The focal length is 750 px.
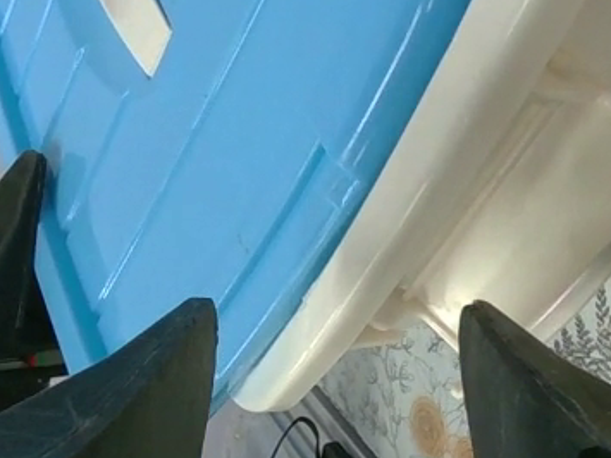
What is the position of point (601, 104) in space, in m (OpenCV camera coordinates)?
(0.058, -0.024, 0.143)

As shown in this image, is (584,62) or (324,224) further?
(324,224)

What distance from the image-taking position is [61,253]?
0.298 metres

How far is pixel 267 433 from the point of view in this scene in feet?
2.230

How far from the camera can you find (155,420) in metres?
0.104

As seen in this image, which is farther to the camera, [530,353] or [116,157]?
[116,157]

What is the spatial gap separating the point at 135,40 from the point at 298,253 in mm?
114

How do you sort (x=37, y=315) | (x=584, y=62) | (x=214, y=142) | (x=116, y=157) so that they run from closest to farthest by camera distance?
(x=584, y=62), (x=214, y=142), (x=116, y=157), (x=37, y=315)

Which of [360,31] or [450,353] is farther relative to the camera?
[450,353]

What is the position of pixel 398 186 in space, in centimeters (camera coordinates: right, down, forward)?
(1.9, -0.8, 14.9)

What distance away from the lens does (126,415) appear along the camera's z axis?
9.1 cm

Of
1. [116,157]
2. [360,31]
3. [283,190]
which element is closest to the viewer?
[360,31]

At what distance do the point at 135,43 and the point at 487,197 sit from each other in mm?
142

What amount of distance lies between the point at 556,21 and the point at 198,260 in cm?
13.2

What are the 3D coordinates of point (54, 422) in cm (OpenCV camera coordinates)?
(-2.9, 2.2, 8.6)

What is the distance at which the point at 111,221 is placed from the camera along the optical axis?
26.9 centimetres

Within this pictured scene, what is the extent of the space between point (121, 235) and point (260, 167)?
8.5 cm

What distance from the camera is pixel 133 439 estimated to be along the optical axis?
93 mm

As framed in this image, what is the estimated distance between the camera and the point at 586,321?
0.336 meters

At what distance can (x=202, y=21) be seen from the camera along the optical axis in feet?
0.723

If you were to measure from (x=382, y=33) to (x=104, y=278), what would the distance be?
0.517 ft

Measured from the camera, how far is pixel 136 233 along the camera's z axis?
25.2 centimetres
